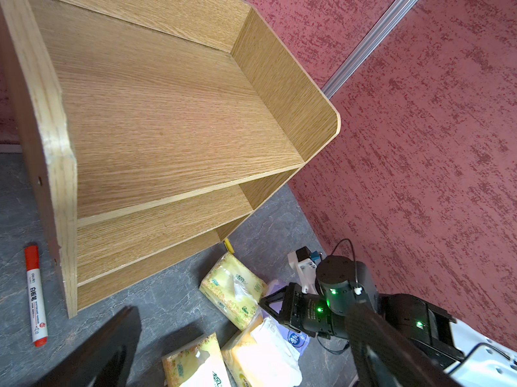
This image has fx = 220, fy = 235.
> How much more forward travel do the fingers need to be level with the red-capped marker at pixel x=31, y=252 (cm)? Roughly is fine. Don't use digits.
Twenty-one centimetres.
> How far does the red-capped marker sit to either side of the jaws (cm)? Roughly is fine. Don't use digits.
Left by thirty-five centimetres.
